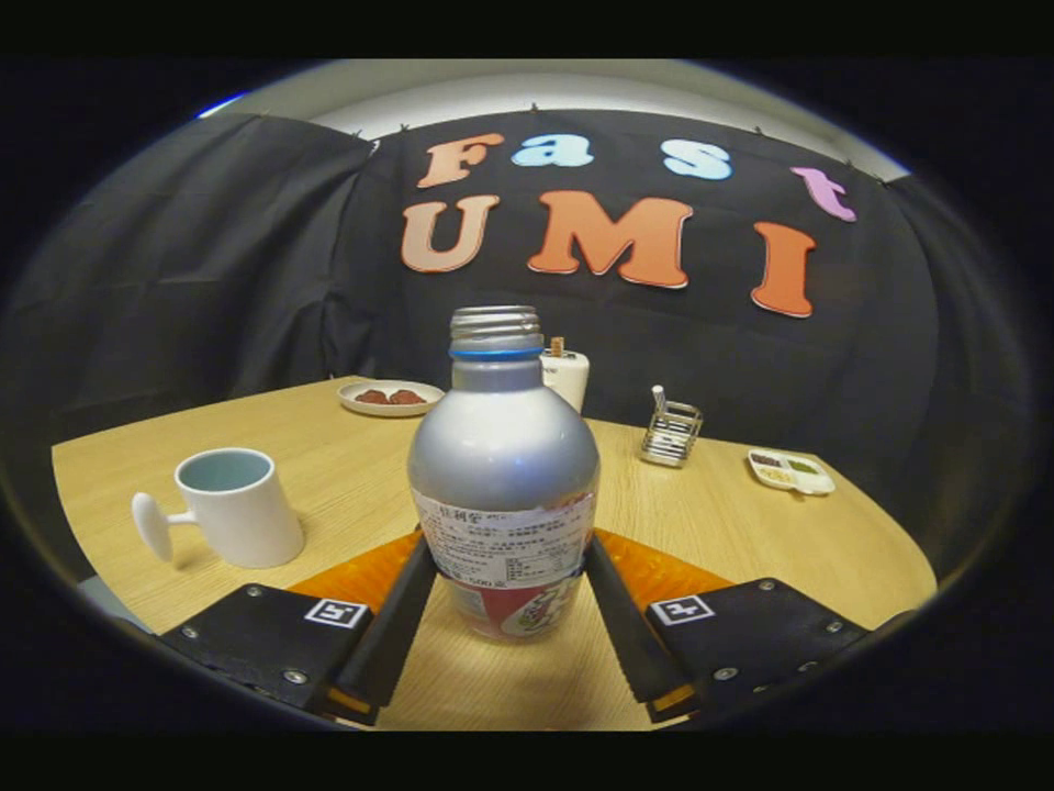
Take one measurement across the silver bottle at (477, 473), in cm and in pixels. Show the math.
Actual span ≈ 5.9 cm
Endpoints: (408, 473), (598, 473)
Span in pixels = 598 - 408 = 190 px
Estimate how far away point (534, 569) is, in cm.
11.1
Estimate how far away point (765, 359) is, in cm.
61.3
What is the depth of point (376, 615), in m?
0.080
